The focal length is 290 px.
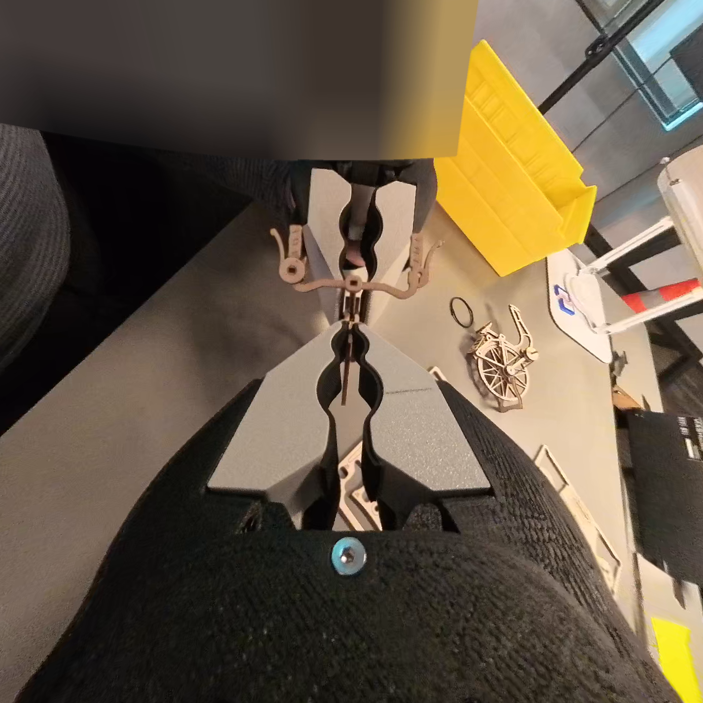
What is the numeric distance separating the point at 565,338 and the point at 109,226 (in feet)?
1.970

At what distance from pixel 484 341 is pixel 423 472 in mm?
307

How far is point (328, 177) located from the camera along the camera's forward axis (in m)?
0.176

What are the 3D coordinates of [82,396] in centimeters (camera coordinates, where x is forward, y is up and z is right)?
(16.7, -2.6, -15.2)

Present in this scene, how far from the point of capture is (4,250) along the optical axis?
0.174 m

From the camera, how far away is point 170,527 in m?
0.058

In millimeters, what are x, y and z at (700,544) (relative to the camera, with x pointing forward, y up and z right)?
(400, -262, 473)

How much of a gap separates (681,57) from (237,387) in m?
1.507

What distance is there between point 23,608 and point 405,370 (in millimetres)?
203

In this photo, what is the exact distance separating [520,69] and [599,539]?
278.5 cm

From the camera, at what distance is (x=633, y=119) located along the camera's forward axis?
1.931 meters

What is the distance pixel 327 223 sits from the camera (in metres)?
0.167

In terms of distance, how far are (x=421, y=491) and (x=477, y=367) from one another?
29.2 cm

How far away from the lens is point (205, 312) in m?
0.215

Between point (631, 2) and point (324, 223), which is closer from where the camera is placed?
point (324, 223)

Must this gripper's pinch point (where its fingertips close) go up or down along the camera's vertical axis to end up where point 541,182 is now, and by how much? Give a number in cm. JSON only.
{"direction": "up", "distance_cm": 26.5}

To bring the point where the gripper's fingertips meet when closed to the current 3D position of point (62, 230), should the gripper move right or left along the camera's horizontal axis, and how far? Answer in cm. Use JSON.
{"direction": "left", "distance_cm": 21.7}

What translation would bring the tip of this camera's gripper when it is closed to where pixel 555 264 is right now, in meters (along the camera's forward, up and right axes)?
(0.382, 0.145, 0.371)

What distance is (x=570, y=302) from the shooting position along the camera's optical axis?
501mm

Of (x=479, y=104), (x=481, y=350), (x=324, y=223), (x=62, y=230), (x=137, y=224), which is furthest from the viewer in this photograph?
(x=479, y=104)

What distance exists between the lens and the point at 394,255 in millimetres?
166

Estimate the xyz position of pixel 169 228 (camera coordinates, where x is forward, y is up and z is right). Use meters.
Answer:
(0.267, 0.111, -0.165)

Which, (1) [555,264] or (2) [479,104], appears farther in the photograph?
(1) [555,264]

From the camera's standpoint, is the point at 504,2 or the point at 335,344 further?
the point at 504,2

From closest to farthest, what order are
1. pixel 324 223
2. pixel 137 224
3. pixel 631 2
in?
pixel 324 223 < pixel 137 224 < pixel 631 2

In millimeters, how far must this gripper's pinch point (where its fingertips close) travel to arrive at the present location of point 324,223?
62

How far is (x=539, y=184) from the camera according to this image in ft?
1.600
